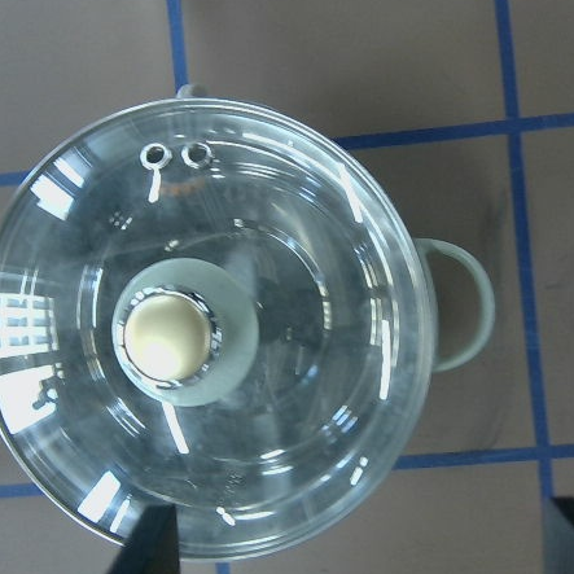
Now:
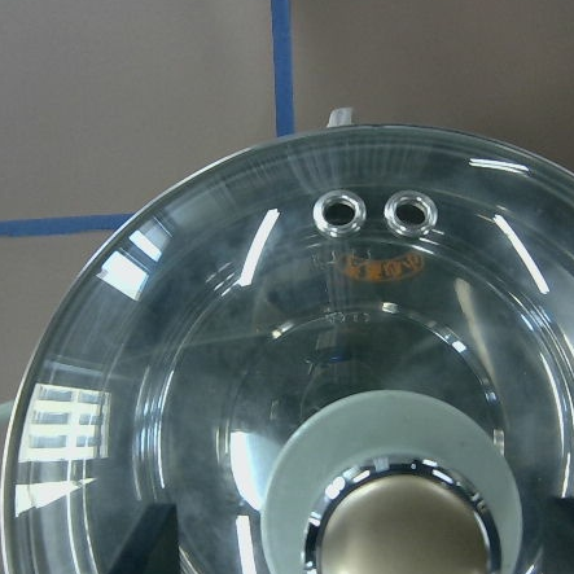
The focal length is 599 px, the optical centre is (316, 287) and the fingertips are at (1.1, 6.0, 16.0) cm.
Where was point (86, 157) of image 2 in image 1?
[38, 124]
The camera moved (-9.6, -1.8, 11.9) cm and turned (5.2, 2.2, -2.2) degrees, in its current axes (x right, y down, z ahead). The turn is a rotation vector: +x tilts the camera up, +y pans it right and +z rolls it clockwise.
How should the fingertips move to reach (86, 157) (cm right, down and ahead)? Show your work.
Match in image 1: (38, 124)
Lens distortion: small
With the camera's turn undone = (38, 124) rotated by (-5.2, -2.2, 2.2) degrees = (21, 168)
Shift in x = 21 - 86 = -65 px
Pixels from centre = 21 - 316 = -295 px
Depth = (focal length · move right - pixels from centre · move ahead) / shift = (599 · (-9.6) - (-295) · 11.9) / (-65) = (-5750.4 - (-3510.5)) / (-65) = -2239.9 / (-65) = 34.5 cm
Right of the camera = (x - centre x) · depth / focal length = (86 - 316) · 34.5 / 599 = -13.2 cm
Down from the camera = (y - centre y) · depth / focal length = (157 - 287) · 34.5 / 599 = -7.5 cm
From the fingertips = (right, down, depth) - fingertips = (-13.2, -7.5, 34.5) - (1.1, 6.0, 16.0) = (-14.3, -13.5, 18.5) cm
Between the fingers? no
